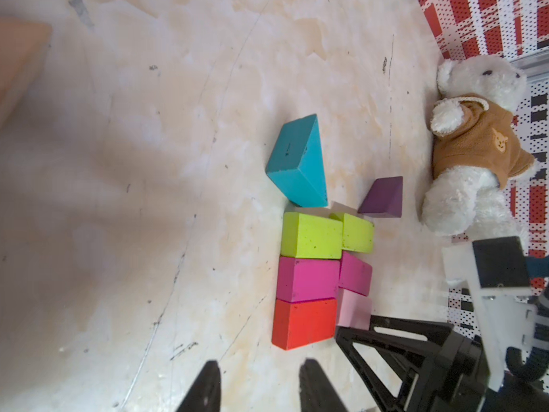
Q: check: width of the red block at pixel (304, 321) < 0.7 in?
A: no
